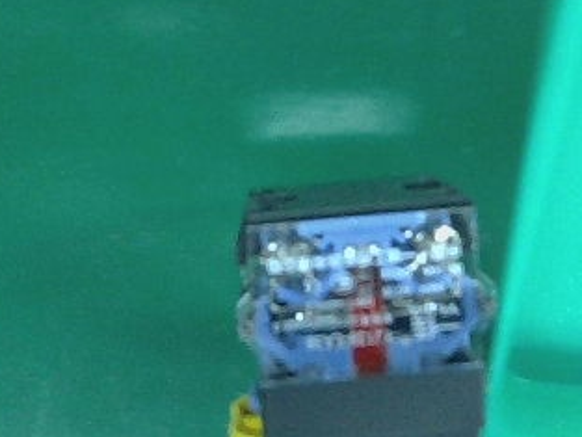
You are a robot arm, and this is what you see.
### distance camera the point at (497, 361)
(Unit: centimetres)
26.2 cm

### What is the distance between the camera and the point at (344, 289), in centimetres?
13.2 cm

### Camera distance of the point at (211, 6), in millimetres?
209 mm

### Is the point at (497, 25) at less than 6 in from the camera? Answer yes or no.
no

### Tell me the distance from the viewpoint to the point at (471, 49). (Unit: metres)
0.229 m

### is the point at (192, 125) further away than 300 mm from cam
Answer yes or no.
no

